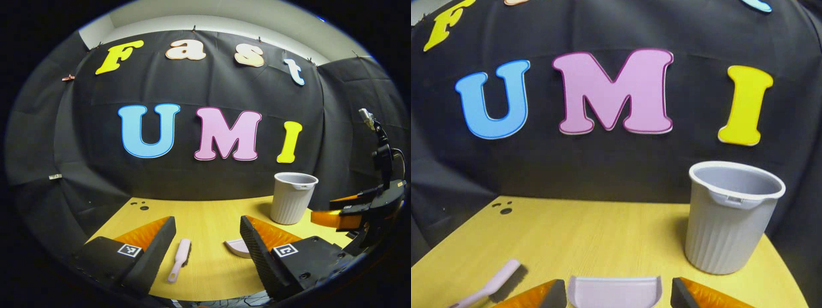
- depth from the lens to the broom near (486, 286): 11 inches
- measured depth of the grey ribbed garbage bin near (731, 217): 13 inches
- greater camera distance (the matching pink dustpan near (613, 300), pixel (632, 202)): pixel (632, 202)
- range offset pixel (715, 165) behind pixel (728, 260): 5 inches
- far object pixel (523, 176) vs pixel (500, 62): pixel (523, 176)
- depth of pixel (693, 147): 25 inches
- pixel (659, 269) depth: 17 inches
